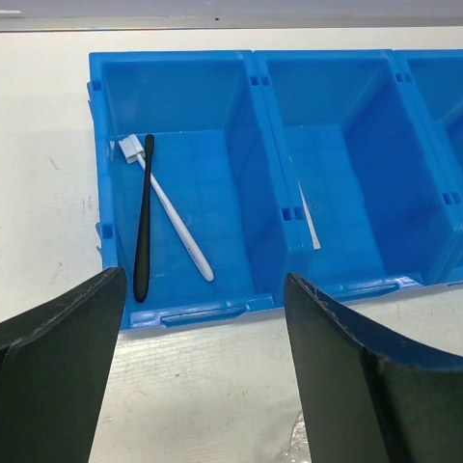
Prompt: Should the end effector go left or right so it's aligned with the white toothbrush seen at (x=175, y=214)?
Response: I'm going with left.

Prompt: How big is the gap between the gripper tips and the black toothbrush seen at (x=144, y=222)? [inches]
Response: The gap is 9.8 in.

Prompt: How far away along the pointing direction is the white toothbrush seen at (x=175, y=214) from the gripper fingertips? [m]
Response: 0.184 m in the pointing direction.

